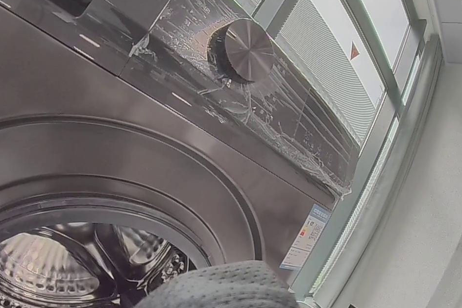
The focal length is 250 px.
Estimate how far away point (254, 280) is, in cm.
9.3
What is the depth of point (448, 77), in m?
2.17
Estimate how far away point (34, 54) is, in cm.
13.6
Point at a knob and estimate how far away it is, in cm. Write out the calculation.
Pixel: (240, 48)
Edges: (227, 25), (260, 80)
Size in the image = √((260 - 227)² + (80 - 25)²) = 64 px
Actual size ≈ 5.7 cm
Depth = focal length · actual size / size in the image = 250 · 5.7 / 64 = 22.3 cm
